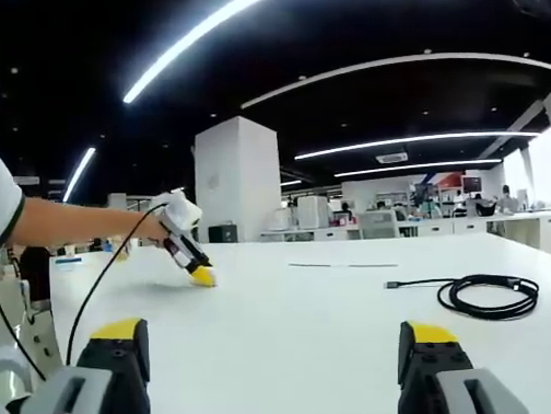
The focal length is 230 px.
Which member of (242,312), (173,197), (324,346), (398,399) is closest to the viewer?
(398,399)

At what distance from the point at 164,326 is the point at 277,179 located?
3.919 metres

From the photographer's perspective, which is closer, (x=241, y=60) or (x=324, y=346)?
(x=324, y=346)

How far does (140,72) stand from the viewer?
6.887 feet

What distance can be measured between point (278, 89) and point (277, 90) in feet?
0.076

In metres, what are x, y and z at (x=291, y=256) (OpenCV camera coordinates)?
(0.056, 0.173, 0.789)

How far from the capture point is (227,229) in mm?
3211

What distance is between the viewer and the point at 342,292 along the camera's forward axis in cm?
35.1

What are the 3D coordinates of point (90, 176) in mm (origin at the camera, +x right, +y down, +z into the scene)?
(-4798, -894, 4537)

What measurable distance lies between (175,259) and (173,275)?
212mm

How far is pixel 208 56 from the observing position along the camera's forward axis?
219.6cm

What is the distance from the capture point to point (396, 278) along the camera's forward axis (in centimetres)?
38.7

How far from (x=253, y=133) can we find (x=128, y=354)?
3.899m

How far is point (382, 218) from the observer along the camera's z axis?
6.771 ft

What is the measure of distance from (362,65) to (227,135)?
2300 mm

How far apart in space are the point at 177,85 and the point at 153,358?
3.257 meters

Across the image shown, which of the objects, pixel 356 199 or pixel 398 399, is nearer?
pixel 398 399

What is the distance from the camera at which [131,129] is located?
3339 millimetres

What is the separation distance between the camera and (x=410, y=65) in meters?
2.263

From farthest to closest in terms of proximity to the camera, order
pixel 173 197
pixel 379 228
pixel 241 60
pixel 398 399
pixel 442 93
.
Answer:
pixel 442 93 > pixel 241 60 > pixel 379 228 > pixel 173 197 > pixel 398 399

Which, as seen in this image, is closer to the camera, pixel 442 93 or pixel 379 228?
pixel 379 228

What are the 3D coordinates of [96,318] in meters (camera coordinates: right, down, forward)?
(-0.270, 0.161, 0.238)

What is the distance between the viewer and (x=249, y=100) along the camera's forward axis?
10.583ft
